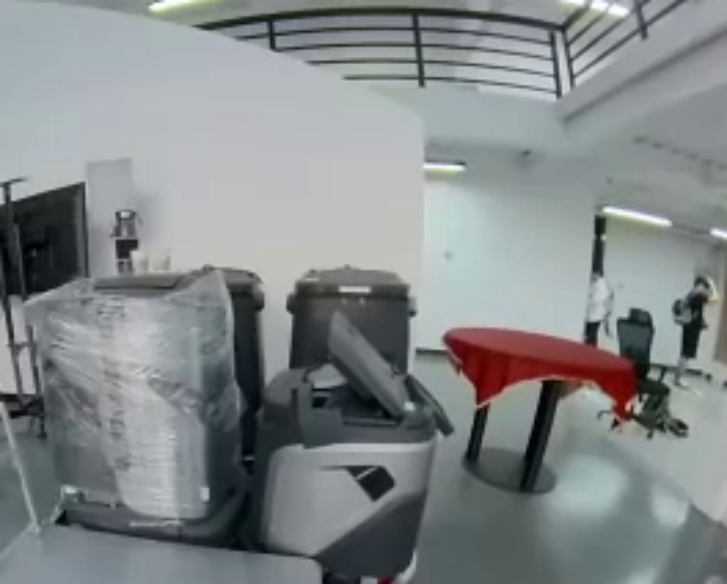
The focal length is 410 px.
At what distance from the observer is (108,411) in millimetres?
1120

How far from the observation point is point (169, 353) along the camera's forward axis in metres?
1.184

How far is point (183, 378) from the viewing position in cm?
119.9

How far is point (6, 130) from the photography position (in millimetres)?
2543

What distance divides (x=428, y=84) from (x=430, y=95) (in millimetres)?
155

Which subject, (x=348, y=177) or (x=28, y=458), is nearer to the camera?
(x=28, y=458)

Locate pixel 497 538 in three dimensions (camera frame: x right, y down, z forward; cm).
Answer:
(68.0, 103.1, 178.4)

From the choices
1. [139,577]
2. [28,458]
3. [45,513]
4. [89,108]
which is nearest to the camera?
[139,577]

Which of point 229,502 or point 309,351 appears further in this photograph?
point 309,351

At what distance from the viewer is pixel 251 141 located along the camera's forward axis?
2.699 m

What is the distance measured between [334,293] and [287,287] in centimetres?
87.9

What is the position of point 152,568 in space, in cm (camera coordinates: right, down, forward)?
(-57.6, 81.8, 94.7)

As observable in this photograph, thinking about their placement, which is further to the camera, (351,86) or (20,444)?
(351,86)

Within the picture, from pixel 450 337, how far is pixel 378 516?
4.459ft

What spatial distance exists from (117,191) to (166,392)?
1651mm

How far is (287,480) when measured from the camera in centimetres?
117.3

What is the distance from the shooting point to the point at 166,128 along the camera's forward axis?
8.692 ft

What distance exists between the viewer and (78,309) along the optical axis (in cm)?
111.6

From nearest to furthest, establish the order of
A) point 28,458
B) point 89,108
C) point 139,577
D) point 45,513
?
point 139,577 < point 45,513 < point 28,458 < point 89,108

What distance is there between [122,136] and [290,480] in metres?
2.619

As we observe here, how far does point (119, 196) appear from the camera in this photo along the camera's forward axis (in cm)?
226.4

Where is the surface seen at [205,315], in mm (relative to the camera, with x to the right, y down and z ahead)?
(-482, 58, 1269)

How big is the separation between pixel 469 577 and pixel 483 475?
3.074 feet
